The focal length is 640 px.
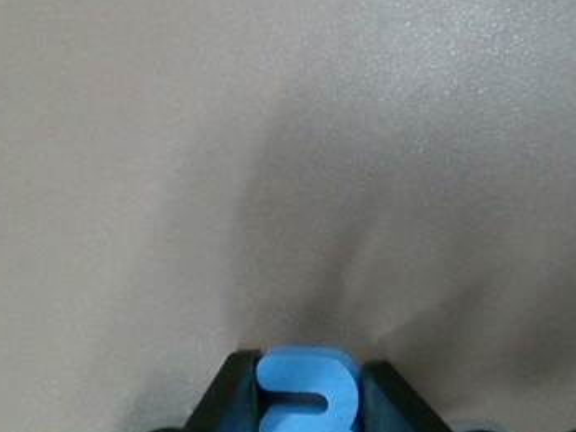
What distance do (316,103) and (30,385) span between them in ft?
0.34

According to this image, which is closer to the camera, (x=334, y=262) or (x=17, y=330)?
(x=334, y=262)

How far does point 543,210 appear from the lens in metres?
0.14

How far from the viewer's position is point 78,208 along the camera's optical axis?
6.61 inches

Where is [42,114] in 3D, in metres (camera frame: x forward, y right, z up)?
(0.167, -0.062, 0.026)

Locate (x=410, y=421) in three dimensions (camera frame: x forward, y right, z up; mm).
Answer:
(125, 24, -39)

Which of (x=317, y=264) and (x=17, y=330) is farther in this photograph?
(x=17, y=330)

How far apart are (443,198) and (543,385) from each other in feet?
0.16

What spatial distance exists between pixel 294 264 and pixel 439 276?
35 millimetres

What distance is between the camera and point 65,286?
172mm

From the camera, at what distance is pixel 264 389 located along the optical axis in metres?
0.15

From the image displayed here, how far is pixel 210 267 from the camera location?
16.1cm

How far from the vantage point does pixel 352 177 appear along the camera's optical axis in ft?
0.49

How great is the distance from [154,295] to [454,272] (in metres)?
0.07

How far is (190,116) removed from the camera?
0.517 ft

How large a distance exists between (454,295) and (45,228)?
4.10 inches

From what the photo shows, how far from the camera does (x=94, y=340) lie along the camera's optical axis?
0.563ft

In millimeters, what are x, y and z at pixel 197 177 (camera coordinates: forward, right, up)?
(159, -22, 10)

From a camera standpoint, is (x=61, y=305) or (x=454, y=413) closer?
(x=454, y=413)

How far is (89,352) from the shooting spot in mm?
172
